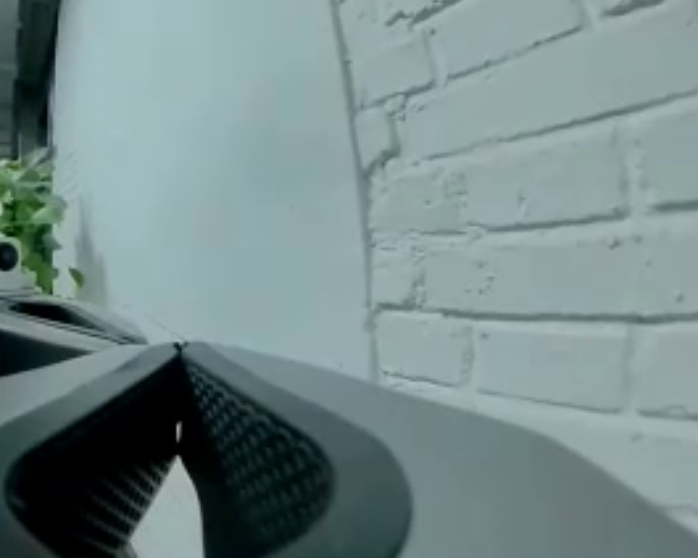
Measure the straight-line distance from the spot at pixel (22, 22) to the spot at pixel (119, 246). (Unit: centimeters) 284.5
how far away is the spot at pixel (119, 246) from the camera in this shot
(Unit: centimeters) 100.2
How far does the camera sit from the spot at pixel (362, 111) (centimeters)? 38.3
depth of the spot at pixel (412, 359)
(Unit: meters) 0.399
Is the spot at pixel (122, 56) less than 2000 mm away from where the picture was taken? yes
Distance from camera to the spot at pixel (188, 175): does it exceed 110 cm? no
